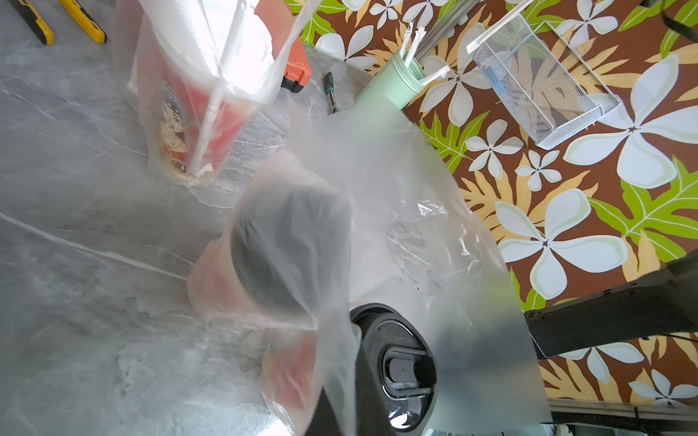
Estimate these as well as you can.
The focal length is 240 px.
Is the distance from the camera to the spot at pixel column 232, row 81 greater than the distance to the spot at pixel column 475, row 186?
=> No.
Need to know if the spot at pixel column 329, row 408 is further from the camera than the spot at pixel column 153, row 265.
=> No.
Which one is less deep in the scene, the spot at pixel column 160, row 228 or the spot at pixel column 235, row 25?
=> The spot at pixel column 235, row 25.
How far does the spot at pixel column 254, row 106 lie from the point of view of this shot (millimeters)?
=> 206 millimetres.
